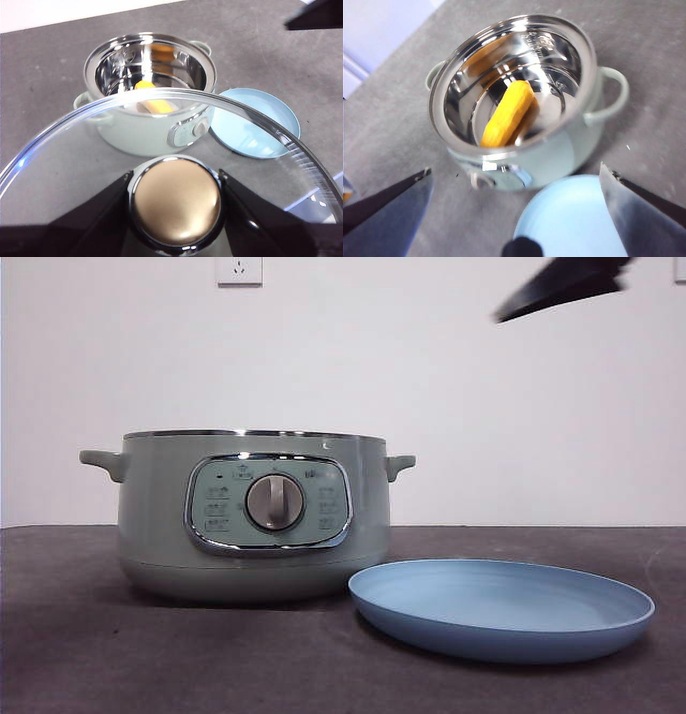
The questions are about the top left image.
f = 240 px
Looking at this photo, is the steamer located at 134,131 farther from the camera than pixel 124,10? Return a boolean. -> false
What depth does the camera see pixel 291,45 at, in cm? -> Somewhere near 76.8 centimeters.
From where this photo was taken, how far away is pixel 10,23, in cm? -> Around 70.2 centimeters.
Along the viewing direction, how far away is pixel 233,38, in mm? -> Maybe 773 millimeters.
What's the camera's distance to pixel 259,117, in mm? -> 174 millimeters, roughly.
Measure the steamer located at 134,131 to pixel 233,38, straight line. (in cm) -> Roughly 53.9 centimeters.
